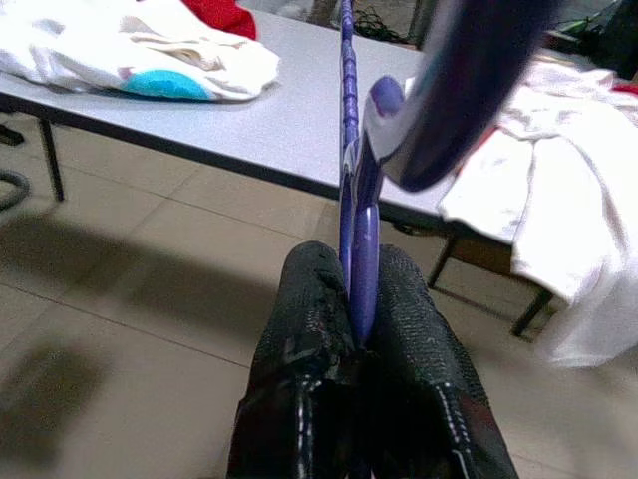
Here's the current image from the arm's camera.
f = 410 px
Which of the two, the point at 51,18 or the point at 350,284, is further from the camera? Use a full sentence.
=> Between the point at 51,18 and the point at 350,284, the one lying at greater depth is the point at 51,18.
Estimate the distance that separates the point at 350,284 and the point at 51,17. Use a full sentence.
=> A string stretched from the point at 350,284 to the point at 51,17 would measure 53.1 cm.
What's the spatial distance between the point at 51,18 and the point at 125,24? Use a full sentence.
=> The distance from the point at 51,18 to the point at 125,24 is 7.2 cm.
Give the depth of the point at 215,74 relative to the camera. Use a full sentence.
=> From the viewpoint of this photo, the point at 215,74 is 43.0 cm away.
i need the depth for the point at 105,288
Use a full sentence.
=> From the lens, the point at 105,288 is about 105.5 cm away.
